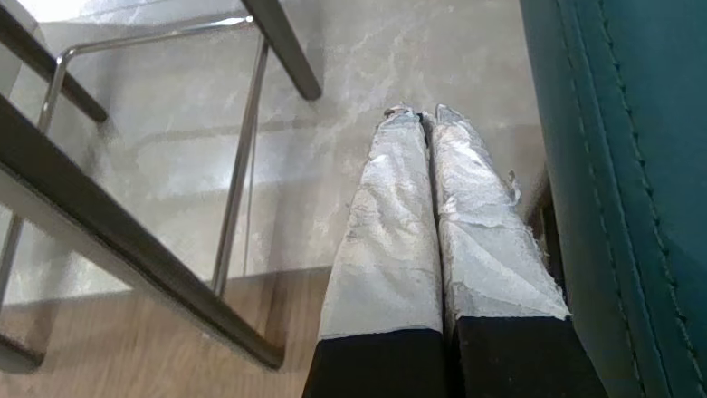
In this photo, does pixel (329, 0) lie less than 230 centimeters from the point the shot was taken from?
Yes.

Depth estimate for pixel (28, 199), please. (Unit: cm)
Roughly 38.9 centimeters.

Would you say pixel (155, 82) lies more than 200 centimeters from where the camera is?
No.

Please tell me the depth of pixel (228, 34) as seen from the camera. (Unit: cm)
Roughly 105.2 centimeters.

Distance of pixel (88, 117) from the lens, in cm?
Roughly 101.0 centimeters.

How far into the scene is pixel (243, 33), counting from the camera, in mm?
Roughly 1041 millimeters.

